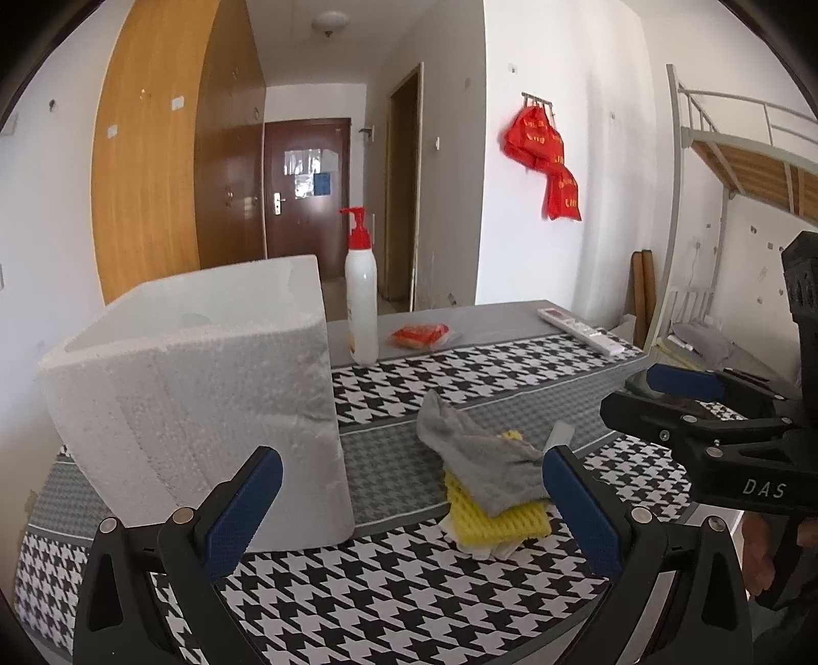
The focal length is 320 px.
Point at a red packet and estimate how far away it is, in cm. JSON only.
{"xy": [421, 335], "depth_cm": 44.6}
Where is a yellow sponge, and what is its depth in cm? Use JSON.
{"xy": [498, 523], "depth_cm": 17.9}
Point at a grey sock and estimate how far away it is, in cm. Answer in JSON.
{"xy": [480, 460], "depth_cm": 22.8}
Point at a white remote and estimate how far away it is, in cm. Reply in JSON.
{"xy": [580, 330], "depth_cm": 49.6}
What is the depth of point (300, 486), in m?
0.15
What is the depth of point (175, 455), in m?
0.12
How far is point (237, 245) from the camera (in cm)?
186.6
